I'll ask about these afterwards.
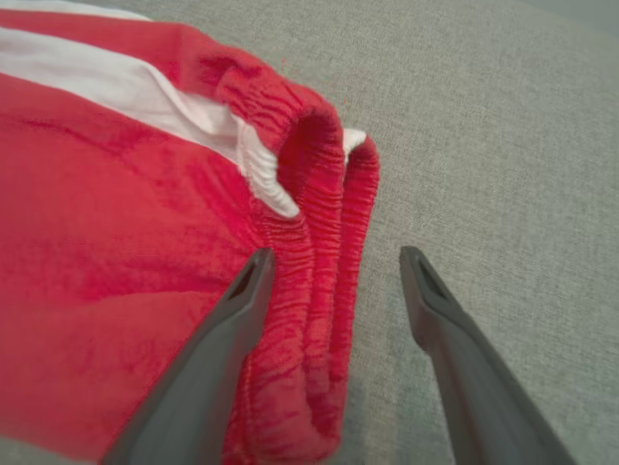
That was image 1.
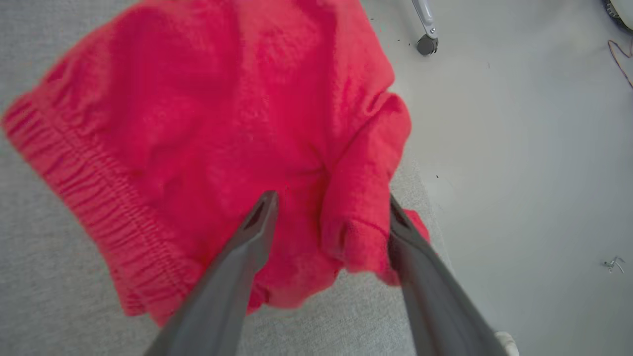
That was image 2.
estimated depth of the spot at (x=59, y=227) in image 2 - 11.2 cm
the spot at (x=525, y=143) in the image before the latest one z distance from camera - 15.2 cm
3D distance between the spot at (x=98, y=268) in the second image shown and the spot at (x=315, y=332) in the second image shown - 12.2 cm
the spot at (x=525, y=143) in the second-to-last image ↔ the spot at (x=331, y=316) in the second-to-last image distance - 13.2 cm
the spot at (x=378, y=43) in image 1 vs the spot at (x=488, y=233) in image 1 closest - The spot at (x=488, y=233) in image 1
